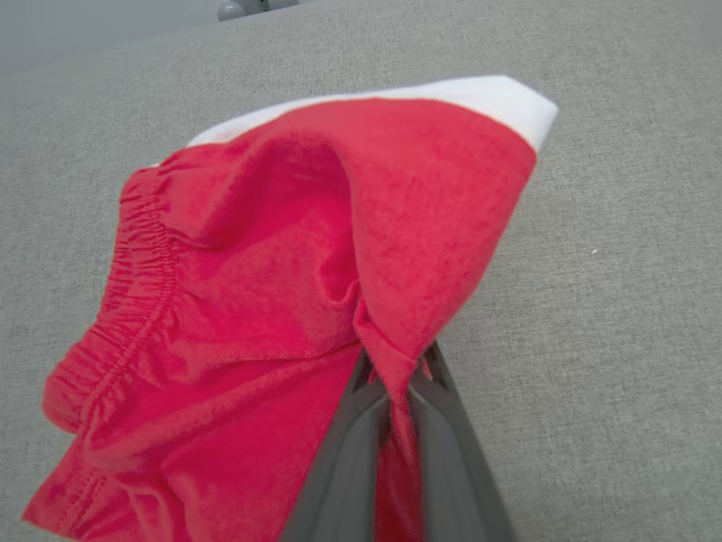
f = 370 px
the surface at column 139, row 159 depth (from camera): 21.3 centimetres
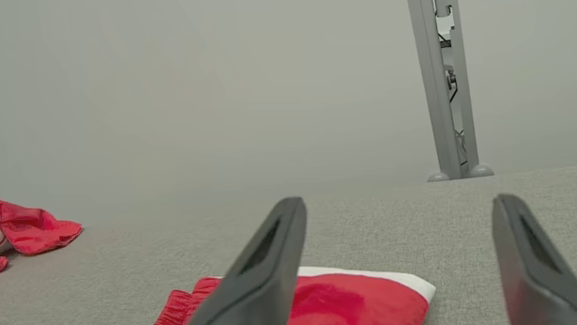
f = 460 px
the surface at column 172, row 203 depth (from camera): 92.9 centimetres
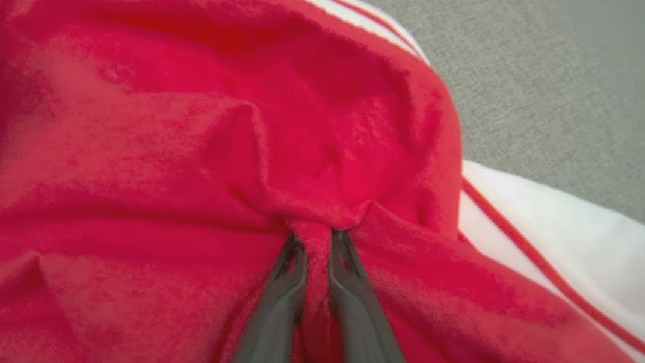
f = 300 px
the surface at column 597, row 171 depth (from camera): 13.2 centimetres
